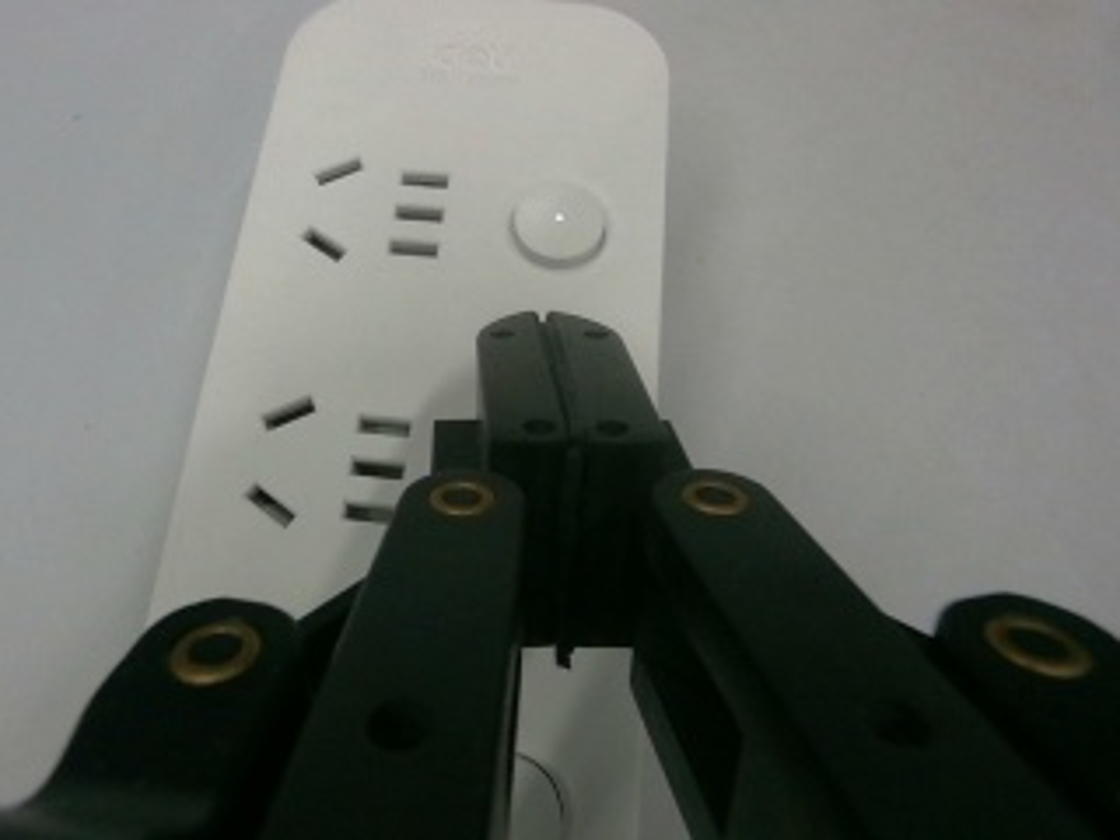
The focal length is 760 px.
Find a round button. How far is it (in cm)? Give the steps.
Location: (558, 218)
Edge pixels: (512, 225), (603, 225)
Size in the image = 603 - 512 = 91 px
Real size ≈ 1.4 cm
Distance from the camera = focal length · real size / size in the image = 760 · 1.4 / 91 = 11.7 cm
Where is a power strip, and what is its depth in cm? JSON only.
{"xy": [456, 201], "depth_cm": 12.5}
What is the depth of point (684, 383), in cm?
14.5
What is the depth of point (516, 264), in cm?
12.1
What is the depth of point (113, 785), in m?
0.049
